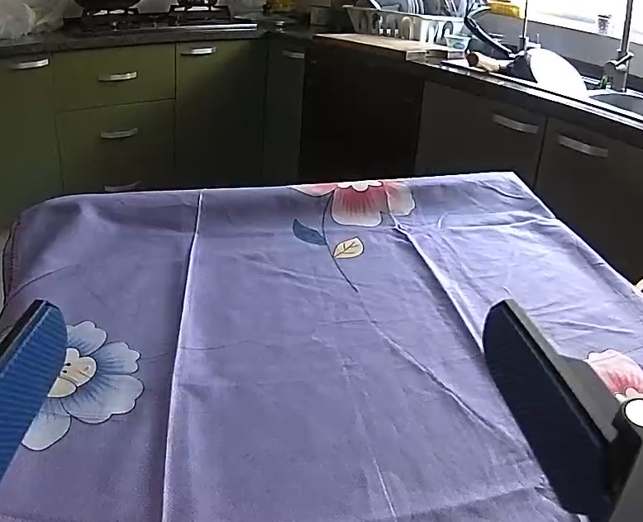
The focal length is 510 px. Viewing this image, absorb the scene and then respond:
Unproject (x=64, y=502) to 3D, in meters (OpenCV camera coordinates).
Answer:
(-0.145, 0.151, 0.251)

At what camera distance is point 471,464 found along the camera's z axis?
1.021 ft

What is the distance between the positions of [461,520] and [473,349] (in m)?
0.170

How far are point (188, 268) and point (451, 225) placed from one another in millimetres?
320

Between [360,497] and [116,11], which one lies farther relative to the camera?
[116,11]

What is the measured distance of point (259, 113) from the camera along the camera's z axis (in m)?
2.028

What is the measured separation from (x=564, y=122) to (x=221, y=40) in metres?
1.345

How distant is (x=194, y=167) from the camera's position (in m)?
1.986

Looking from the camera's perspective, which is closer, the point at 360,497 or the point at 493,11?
the point at 360,497

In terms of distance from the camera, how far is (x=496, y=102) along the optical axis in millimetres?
1123

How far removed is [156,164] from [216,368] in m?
1.682

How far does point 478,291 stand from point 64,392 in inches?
14.96

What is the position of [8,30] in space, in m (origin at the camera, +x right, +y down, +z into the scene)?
(-1.181, -0.828, 1.509)

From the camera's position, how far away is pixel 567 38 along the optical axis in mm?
1414

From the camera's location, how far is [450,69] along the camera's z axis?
1215 millimetres

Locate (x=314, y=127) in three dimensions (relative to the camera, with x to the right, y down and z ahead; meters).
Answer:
(-0.023, -0.476, 1.782)

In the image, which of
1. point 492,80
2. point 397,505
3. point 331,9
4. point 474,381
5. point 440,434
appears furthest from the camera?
point 331,9

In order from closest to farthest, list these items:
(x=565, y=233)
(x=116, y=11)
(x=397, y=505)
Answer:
(x=397, y=505) → (x=565, y=233) → (x=116, y=11)

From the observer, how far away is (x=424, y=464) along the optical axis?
0.312 m

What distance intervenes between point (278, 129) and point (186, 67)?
0.446m

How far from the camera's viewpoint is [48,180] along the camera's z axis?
66.10 inches

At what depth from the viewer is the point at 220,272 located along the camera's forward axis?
0.490m

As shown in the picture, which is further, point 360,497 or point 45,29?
point 45,29
